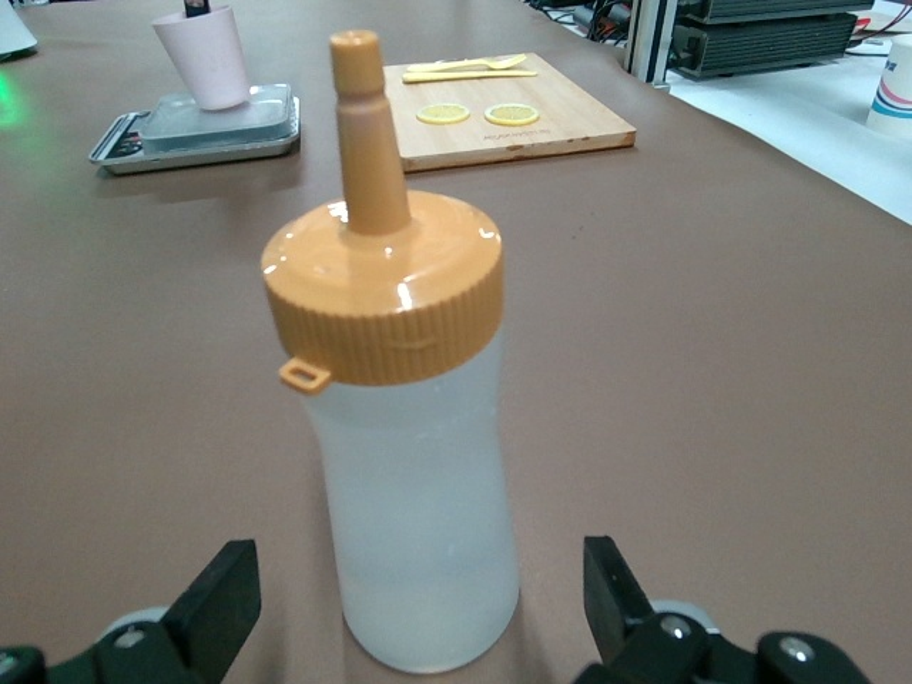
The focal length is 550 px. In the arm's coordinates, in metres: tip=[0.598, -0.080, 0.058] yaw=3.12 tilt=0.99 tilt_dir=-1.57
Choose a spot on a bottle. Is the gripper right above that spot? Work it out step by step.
Bottle: pixel (385, 278)
Going straight down, the gripper lands at: (423, 545)
Gap right in the image: about -0.001 m
Gap up in the image: about 0.003 m
Image right, in the arm's axes = (cos(yaw), sin(yaw)) = (cos(3.12), sin(3.12)) = (-1.000, 0.022)
Image up, in the arm's axes = (-sin(yaw), cos(yaw)) = (-0.022, -1.000)
Move = gap right * image right + gap up * image up = -0.001 * (-1.000, 0.022) + 0.003 * (-0.022, -1.000) = (0.001, -0.003) m
Target = tip + move = (0.598, -0.080) + (0.001, -0.003) = (0.599, -0.083) m
Distance to move = sqrt(0.001^2 + (-0.003)^2) = 0.003 m
Lined up (within 0.02 m)? 0.003 < 0.02, so yes
